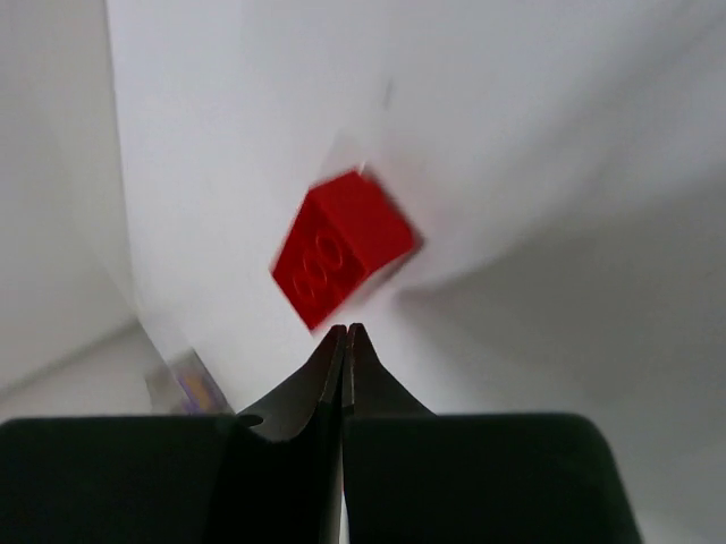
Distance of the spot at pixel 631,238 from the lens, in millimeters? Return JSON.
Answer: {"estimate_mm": 90}
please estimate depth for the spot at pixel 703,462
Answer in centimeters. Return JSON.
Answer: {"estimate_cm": 10.1}
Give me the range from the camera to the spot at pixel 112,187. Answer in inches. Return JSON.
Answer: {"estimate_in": 15.4}
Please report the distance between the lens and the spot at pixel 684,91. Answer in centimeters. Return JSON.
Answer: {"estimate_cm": 7.3}
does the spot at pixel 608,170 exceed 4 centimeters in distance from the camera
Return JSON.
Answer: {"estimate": true}
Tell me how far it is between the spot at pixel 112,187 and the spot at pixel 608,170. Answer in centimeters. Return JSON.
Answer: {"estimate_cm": 41.0}
